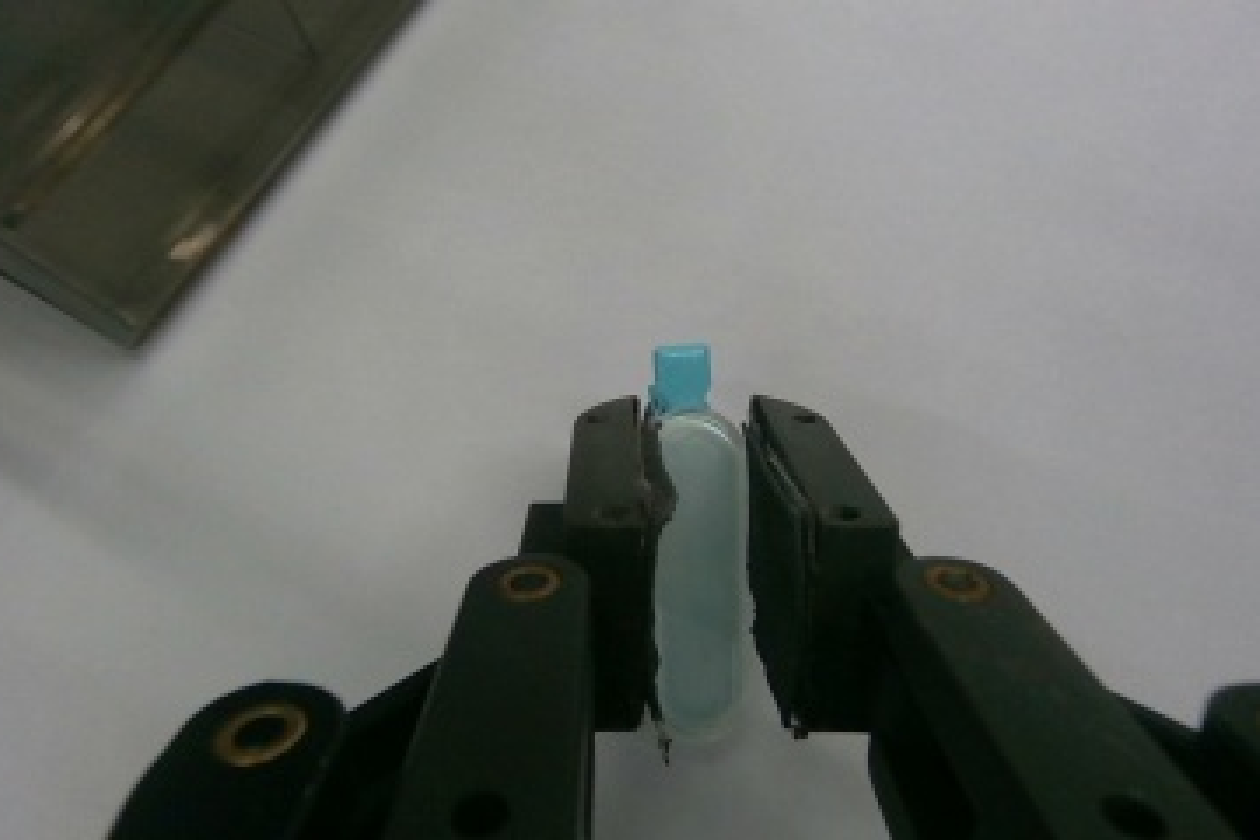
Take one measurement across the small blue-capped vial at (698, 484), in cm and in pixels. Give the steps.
True size ~ 5.5 cm
Opposite edges: (697, 344), (702, 740)
Size in pixels = sqrt((702 - 697)**2 + (740 - 344)**2) = 396 px
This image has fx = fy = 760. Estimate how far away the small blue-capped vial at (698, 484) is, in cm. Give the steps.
Distance = focal length * true size / size in pixels = 760 * 5.5 / 396 = 10.6 cm
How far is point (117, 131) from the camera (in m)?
0.11
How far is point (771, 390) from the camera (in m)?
0.13
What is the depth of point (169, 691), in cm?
12.1
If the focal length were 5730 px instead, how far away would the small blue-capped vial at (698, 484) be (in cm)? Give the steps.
Distance = focal length * true size / size in pixels = 5730 * 5.5 / 396 = 79.6 cm
